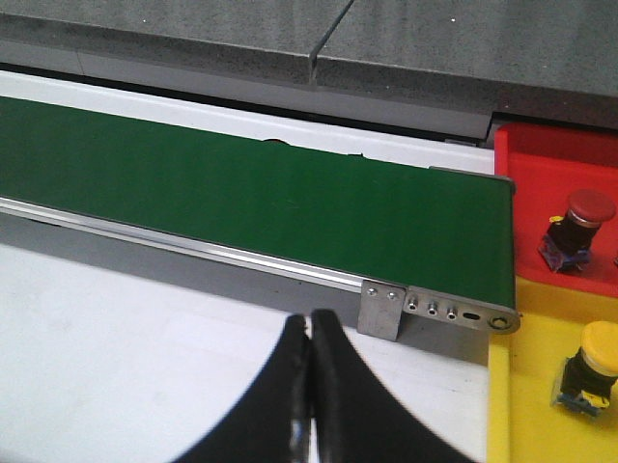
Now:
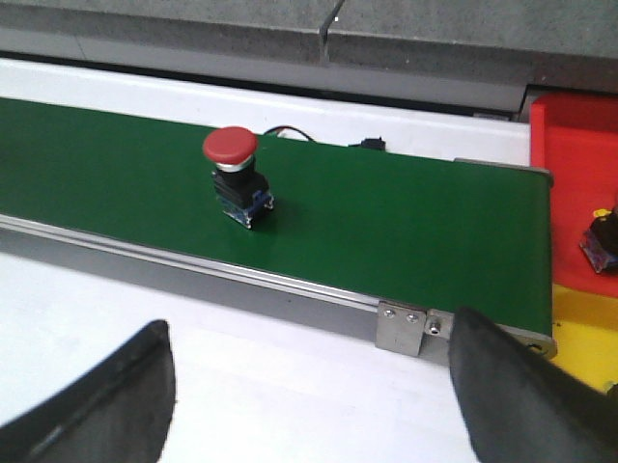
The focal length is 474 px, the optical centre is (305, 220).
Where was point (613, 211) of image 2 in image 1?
[566, 215]
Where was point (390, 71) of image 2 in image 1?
[372, 96]
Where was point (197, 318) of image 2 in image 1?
[188, 304]
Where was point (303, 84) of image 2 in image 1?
[292, 105]
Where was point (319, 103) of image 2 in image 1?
[305, 123]
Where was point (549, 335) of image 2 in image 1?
[513, 308]
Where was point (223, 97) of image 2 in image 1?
[216, 114]
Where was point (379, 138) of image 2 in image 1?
[361, 154]
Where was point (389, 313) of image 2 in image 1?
[372, 291]
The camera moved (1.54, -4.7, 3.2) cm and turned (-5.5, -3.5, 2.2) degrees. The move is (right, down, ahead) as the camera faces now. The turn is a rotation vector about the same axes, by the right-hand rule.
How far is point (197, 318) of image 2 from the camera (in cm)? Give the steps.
Same point in image 1: (188, 304)
Lens distortion: small
Without the rotation = (188, 304) rotated by (5.5, 3.5, -2.2) degrees = (222, 261)
Shift in y = 261 - 318 = -57 px
Pixels from centre = 261 - 220 = 41 px
Depth = (focal length · move down - pixels from centre · move ahead) / shift = (474 · (-4.7) - 41 · 3.2) / (-57) = (-2227.8 - 131.2) / (-57) = -2359 / (-57) = 41.4 cm
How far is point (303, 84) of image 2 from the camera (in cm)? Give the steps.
Same point in image 1: (292, 105)
Lens distortion: small
Without the rotation = (292, 105) rotated by (5.5, 3.5, -2.2) degrees = (316, 56)
Shift in y = 56 - 84 = -28 px
Pixels from centre = 56 - 220 = -164 px
Depth = (focal length · move down - pixels from centre · move ahead) / shift = (474 · (-4.7) - (-164) · 3.2) / (-28) = (-2227.8 - (-524.8)) / (-28) = -1703 / (-28) = 60.8 cm
